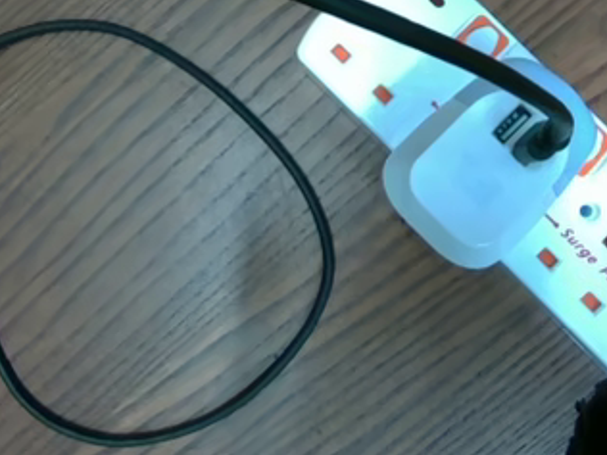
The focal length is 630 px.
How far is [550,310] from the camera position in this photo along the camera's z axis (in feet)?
0.87

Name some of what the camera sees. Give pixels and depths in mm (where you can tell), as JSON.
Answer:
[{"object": "white adapter", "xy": [475, 181], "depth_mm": 203}, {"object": "cable", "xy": [327, 252]}]

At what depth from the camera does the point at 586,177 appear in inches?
9.14

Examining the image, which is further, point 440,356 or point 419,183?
point 440,356

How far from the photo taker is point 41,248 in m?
0.27

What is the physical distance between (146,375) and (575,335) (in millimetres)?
174

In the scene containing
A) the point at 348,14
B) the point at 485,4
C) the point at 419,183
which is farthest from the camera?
the point at 485,4

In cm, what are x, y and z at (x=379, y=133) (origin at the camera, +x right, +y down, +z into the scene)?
(2.9, -3.7, 23.9)

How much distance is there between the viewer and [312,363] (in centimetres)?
26.8

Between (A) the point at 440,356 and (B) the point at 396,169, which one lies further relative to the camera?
(A) the point at 440,356

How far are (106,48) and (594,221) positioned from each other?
0.21 meters

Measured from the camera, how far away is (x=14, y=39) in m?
0.27

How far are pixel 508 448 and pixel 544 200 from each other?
4.61 inches

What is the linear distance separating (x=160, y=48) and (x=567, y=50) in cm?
17.2

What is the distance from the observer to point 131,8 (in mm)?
265

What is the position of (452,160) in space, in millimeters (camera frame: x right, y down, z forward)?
(48, -22, 203)

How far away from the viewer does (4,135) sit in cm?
27.0

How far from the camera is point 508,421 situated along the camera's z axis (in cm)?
26.5
